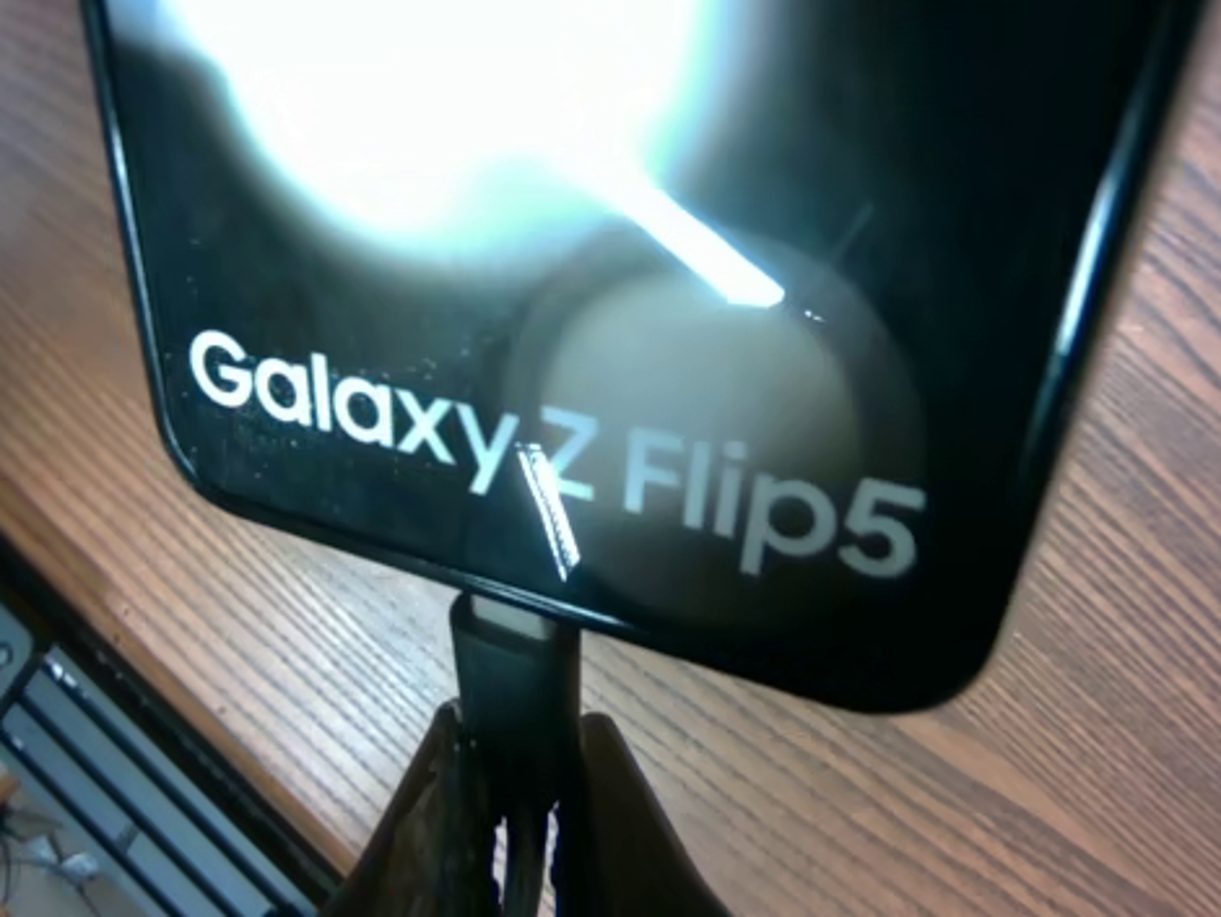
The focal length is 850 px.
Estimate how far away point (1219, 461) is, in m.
0.23
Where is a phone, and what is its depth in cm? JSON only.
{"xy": [627, 263], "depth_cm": 5.1}
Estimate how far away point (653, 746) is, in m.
0.28
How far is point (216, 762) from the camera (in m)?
0.33
